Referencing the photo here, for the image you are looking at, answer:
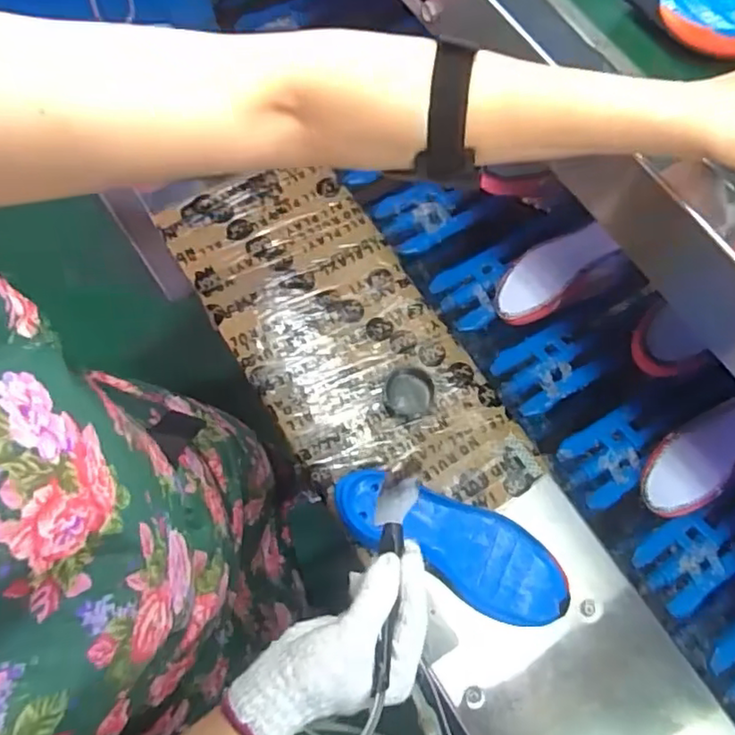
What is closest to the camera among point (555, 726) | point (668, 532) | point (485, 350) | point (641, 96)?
point (641, 96)

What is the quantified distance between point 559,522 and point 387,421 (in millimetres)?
230

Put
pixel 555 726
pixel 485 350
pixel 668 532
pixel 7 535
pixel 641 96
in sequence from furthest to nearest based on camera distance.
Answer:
pixel 485 350 > pixel 668 532 > pixel 555 726 > pixel 641 96 > pixel 7 535

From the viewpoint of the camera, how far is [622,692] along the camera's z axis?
0.621 meters

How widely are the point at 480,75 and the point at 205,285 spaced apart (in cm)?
54.0

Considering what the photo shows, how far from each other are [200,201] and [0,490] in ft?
2.254

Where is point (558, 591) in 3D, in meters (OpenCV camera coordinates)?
(0.201, 0.235, 0.630)

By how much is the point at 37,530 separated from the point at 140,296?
1.312 metres

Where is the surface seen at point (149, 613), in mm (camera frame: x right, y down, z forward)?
(-106, 122, 310)

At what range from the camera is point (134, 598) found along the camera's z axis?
298 mm

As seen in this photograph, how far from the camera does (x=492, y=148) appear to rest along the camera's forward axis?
1.214 ft

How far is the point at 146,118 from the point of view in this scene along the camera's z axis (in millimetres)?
320

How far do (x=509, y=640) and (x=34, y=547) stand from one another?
26.93 inches

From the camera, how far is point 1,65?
273 mm

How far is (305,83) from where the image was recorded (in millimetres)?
338

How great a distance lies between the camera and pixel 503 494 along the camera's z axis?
698mm

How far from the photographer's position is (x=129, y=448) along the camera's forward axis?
322 mm

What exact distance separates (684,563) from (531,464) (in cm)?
21.0

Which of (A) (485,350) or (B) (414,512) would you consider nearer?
(B) (414,512)

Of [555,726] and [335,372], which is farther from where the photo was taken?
[335,372]

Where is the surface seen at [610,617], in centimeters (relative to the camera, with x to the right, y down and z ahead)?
(26.8, 27.5, 65.6)

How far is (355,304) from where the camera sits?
79.7 cm
